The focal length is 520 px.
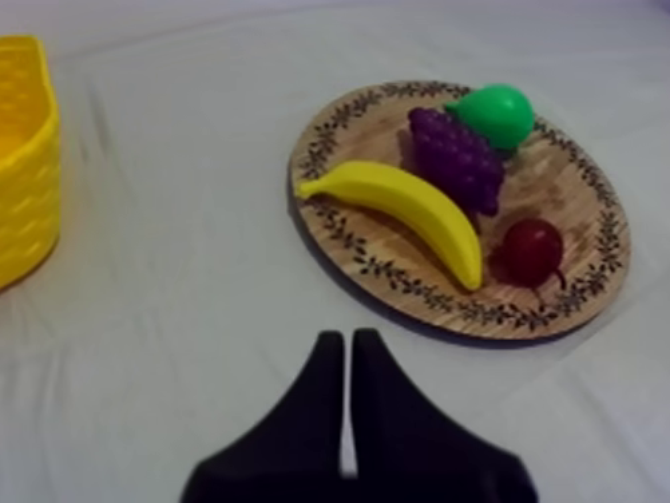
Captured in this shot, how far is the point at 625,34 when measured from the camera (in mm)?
789

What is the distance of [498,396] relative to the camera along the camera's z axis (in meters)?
0.342

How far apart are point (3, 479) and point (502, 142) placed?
52.0 cm

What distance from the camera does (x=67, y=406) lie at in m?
0.316

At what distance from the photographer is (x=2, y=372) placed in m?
0.322

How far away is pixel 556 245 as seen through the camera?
0.390 m

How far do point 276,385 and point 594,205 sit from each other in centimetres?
34.9

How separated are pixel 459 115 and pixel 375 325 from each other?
26.0 cm

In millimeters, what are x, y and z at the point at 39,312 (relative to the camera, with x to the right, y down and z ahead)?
(-233, 48, 359)

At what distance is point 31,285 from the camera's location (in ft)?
1.228

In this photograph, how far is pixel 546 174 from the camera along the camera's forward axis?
491mm

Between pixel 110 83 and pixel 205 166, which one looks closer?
pixel 205 166

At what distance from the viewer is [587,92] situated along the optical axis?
2.025ft

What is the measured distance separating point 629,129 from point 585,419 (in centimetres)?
41.5

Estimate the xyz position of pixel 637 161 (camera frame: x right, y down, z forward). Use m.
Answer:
(0.355, -0.107, 0.529)

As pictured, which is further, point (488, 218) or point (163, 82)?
point (163, 82)

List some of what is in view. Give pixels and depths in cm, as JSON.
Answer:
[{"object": "pear", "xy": [495, 113], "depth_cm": 47.9}]
